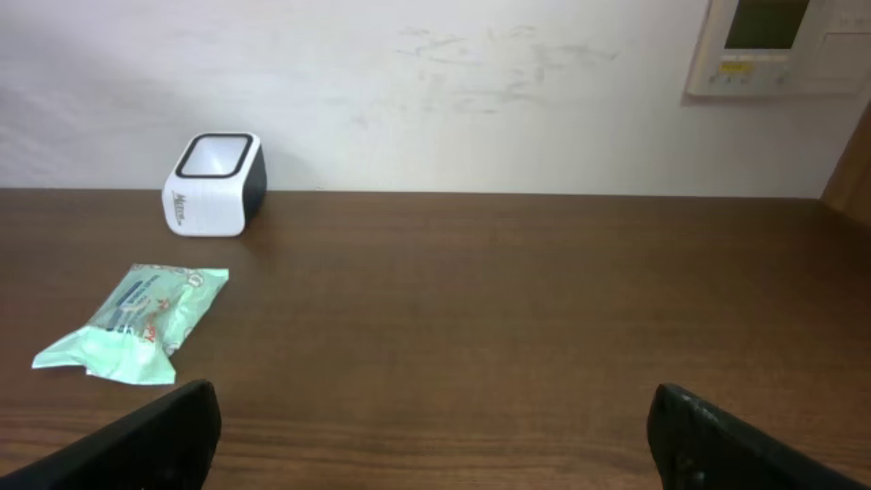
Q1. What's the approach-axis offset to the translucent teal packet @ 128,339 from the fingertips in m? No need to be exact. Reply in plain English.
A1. The forward offset of the translucent teal packet @ 128,339 from the gripper's fingertips along the tool axis is 0.17 metres.

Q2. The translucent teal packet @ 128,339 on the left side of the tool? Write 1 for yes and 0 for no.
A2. 1

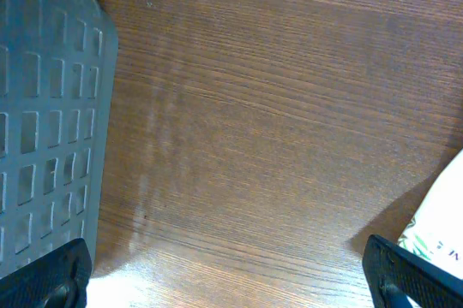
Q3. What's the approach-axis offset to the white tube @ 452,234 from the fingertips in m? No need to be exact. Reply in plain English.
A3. The forward offset of the white tube @ 452,234 from the gripper's fingertips along the tool axis is 0.12 metres.

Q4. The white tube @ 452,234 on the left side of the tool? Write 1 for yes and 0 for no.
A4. 0

